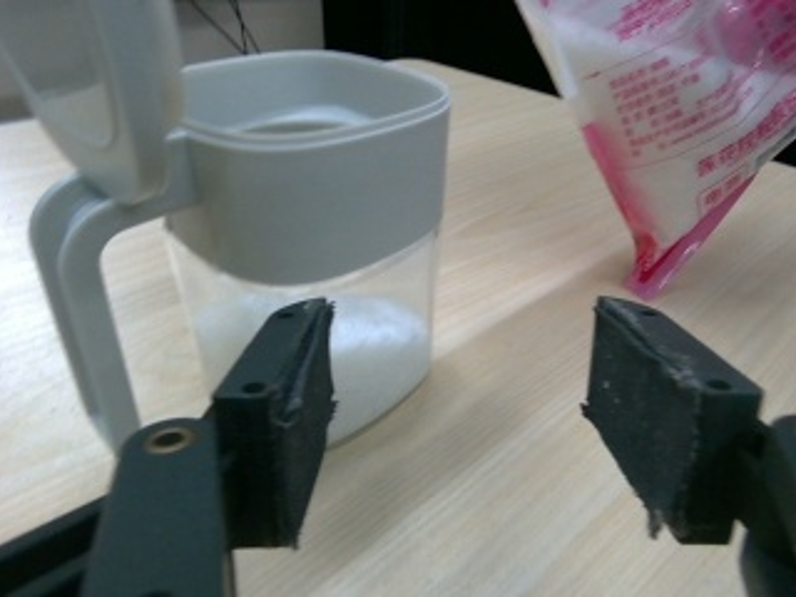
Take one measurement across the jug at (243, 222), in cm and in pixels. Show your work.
Actual size ≈ 9.9 cm
Edge pixels: (31, 222), (439, 222)
Apparent size = 439 - 31 = 408 px
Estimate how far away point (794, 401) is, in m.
0.198
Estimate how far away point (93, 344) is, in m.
0.125
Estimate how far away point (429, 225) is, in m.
0.153
